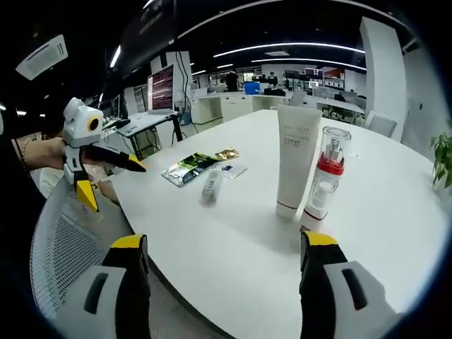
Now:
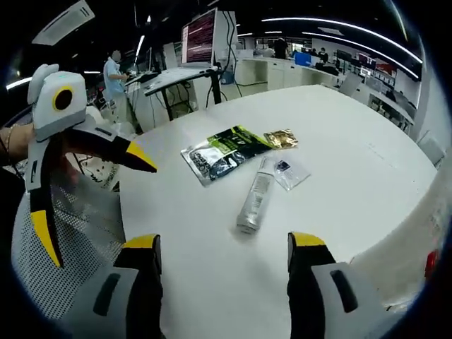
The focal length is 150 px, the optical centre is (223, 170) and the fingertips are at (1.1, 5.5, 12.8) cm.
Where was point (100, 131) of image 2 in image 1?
[110, 148]
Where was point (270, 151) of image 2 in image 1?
[219, 162]
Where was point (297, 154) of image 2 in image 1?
[238, 160]
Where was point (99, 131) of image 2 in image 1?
[109, 148]
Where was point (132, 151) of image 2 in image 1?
[132, 159]
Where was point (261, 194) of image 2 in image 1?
[213, 179]
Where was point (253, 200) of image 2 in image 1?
[209, 183]
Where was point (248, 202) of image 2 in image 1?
[206, 185]
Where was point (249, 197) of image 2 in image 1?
[206, 183]
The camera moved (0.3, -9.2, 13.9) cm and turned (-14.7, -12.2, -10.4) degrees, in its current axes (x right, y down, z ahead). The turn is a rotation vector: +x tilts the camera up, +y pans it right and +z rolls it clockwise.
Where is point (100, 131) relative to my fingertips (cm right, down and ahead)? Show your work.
Same point in image 1: (110, 148)
Lens distortion: too large to triangulate
Depth by eye ≈ 13.8 cm
Right of the camera ≈ -15.8 cm
Down from the camera ≈ -5.0 cm
Offset = (right, down, depth) - fingertips = (-15.8, -5.0, 13.8) - (1.1, 5.5, 12.8) = (-16.9, -10.5, 1.0) cm
Between the fingers? no
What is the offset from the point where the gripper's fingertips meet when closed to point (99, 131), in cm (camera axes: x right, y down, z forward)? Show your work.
Same point in image 1: (109, 148)
Lens distortion: too large to triangulate
Depth by eye ≈ 13.5 cm
Right of the camera ≈ -15.7 cm
Down from the camera ≈ -4.9 cm
Offset = (right, down, depth) - fingertips = (-15.7, -4.9, 13.5) - (1.1, 5.5, 12.8) = (-16.8, -10.4, 0.7) cm
Between the fingers? no
